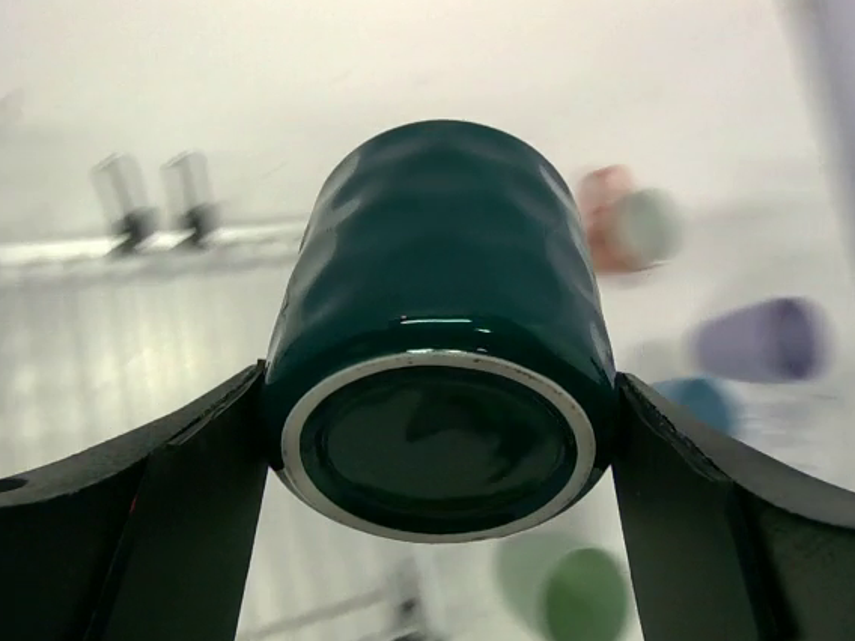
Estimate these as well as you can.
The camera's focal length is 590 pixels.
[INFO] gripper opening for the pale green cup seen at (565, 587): 0.071 meters
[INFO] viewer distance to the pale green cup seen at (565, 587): 0.442 meters
